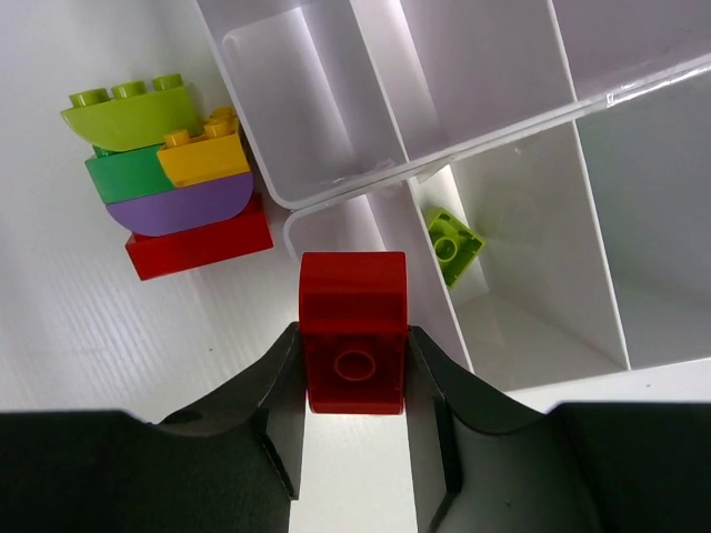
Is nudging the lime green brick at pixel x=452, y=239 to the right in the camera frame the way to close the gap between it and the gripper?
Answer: No
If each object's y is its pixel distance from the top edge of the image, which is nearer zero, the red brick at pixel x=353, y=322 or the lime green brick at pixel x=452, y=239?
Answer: The lime green brick
